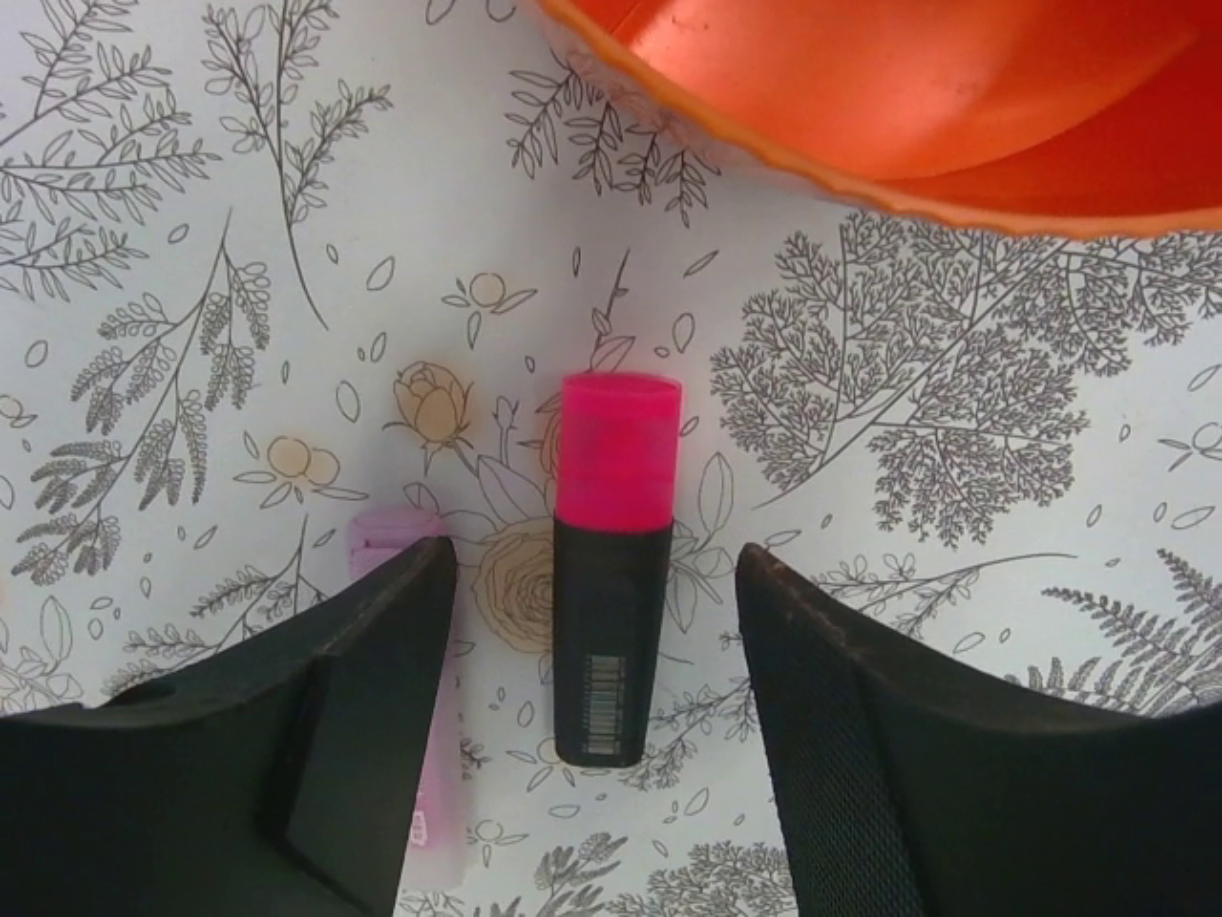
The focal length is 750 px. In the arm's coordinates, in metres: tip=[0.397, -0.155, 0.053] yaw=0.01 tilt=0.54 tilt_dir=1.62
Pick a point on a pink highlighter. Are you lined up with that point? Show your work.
Pink highlighter: pixel (379, 533)
Spot straight below the gripper: (591, 522)
Error right in the image ≈ -0.049 m
Error up in the image ≈ -0.007 m
Image right, in the arm's axes = (cos(yaw), sin(yaw)) = (cos(0.01), sin(0.01)) = (1.000, 0.010)
Image up, in the arm's axes = (-sin(yaw), cos(yaw)) = (-0.010, 1.000)
Move = error right · image right + error up · image up = -0.049 · (1.000, 0.010) + (-0.007) · (-0.010, 1.000) = (-0.049, -0.007) m
Target = tip + move = (0.397, -0.155) + (-0.049, -0.007) = (0.348, -0.162) m
Length of the move = √((-0.049)² + (-0.007)²) = 0.049 m
Lined up (within 0.02 m)? 0.049 ≥ 0.02, so no
